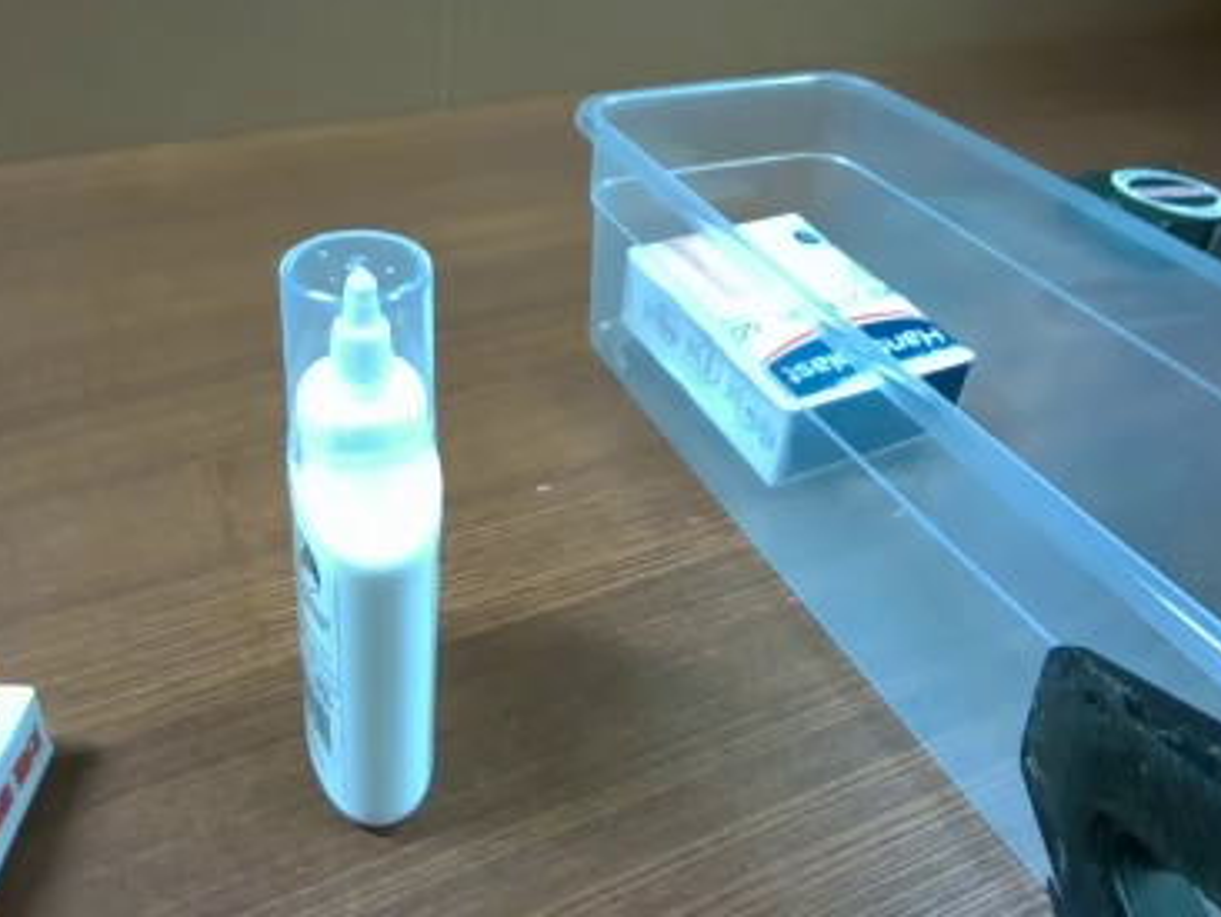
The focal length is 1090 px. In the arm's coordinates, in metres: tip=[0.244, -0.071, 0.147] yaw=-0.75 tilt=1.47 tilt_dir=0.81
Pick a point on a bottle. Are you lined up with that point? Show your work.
Bottle: at (365, 478)
Where the gripper would land, going straight down: below the picture
Offset right in the picture ≈ -0.024 m
Offset up in the picture ≈ 0.096 m
Picture right, in the arm's axes = (cos(yaw), sin(yaw)) = (cos(-0.75), sin(-0.75)) = (0.732, -0.682)
Picture up, in the arm's axes = (-sin(yaw), cos(yaw)) = (0.682, 0.732)
Move = offset right × picture right + offset up × picture up = -0.024 × (0.732, -0.682) + 0.096 × (0.682, 0.732) = (0.048, 0.087) m
New position = tip + move = (0.244, -0.071) + (0.048, 0.087) = (0.292, 0.016) m
Length of the move = √(0.048² + 0.087²) = 0.099 m
Lined up (within 0.02 m)? 0.099 ≥ 0.02, so no
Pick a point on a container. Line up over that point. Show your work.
Container: at (1212, 498)
Where the gripper would land, going straight down: below the picture
Offset right in the picture ≈ 0.220 m
Offset up in the picture ≈ 0.186 m
Picture right, in the arm's axes = (cos(yaw), sin(yaw)) = (cos(-0.75), sin(-0.75)) = (0.732, -0.682)
Picture up, in the arm's axes = (-sin(yaw), cos(yaw)) = (0.682, 0.732)
Move = offset right × picture right + offset up × picture up = 0.220 × (0.732, -0.682) + 0.186 × (0.682, 0.732) = (0.288, -0.014) m
New position = tip + move = (0.244, -0.071) + (0.288, -0.014) = (0.532, -0.085) m
Length of the move = √(0.288² + (-0.014)²) = 0.288 m
Lined up before the move (within 0.02 m)? 0.288 ≥ 0.02, so no
